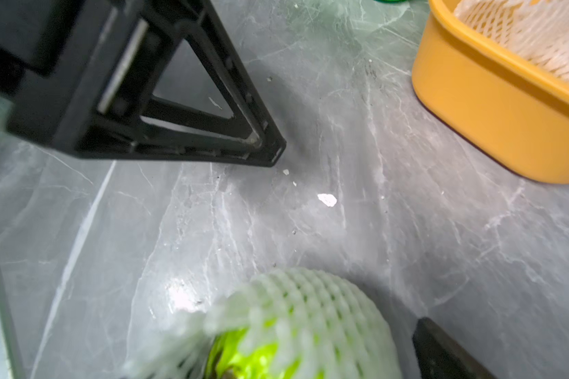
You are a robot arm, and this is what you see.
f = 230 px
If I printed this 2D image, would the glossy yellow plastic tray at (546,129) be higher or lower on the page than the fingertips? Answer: higher
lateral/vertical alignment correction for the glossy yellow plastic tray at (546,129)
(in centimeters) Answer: right: 13.2 cm and up: 6.4 cm
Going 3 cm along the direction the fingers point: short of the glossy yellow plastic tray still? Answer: yes
